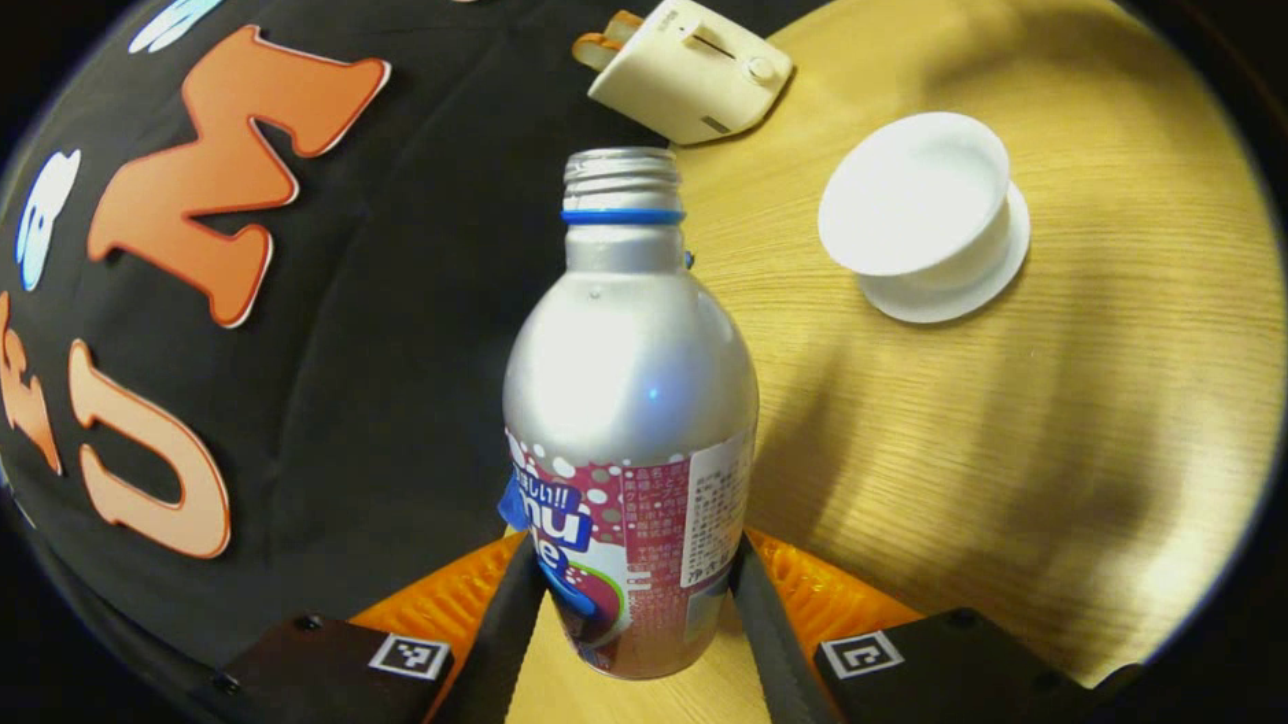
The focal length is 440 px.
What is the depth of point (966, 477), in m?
0.11
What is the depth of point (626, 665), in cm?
10.8
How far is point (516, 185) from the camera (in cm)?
40.9
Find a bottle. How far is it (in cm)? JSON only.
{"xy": [628, 377], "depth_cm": 8.1}
